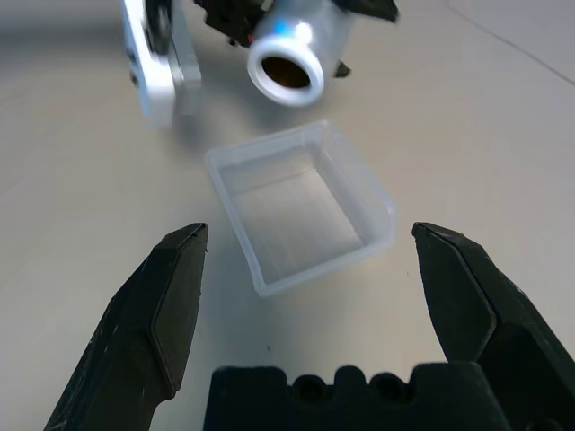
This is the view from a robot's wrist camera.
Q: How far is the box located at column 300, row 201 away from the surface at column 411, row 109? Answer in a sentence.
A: The straight-line distance between the box located at column 300, row 201 and the surface at column 411, row 109 is 17.1 cm.
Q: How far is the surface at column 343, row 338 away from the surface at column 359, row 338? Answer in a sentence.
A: The straight-line distance between the surface at column 343, row 338 and the surface at column 359, row 338 is 1.0 cm.
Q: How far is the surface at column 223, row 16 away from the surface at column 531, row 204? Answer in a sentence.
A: The straight-line distance between the surface at column 223, row 16 and the surface at column 531, row 204 is 28.6 cm.
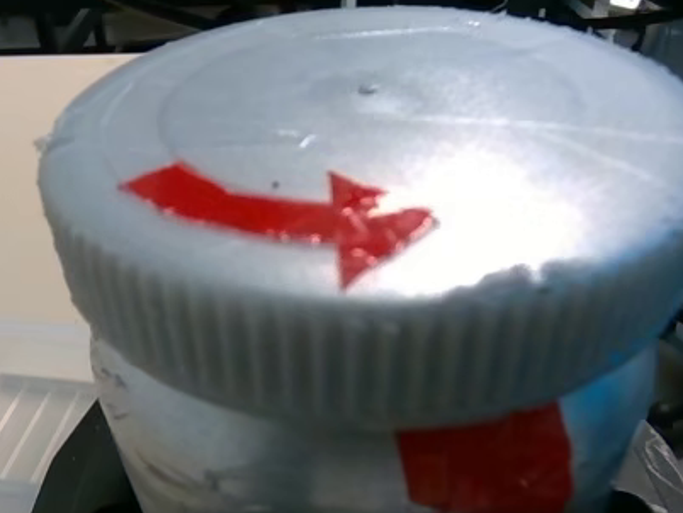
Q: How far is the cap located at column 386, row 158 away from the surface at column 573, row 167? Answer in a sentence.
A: The straight-line distance between the cap located at column 386, row 158 and the surface at column 573, row 167 is 1.6 cm.
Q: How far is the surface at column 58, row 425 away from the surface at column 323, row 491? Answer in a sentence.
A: The straight-line distance between the surface at column 58, row 425 and the surface at column 323, row 491 is 25.9 cm.
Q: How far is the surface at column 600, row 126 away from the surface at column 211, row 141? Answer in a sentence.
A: The straight-line distance between the surface at column 600, row 126 and the surface at column 211, row 141 is 3.7 cm.
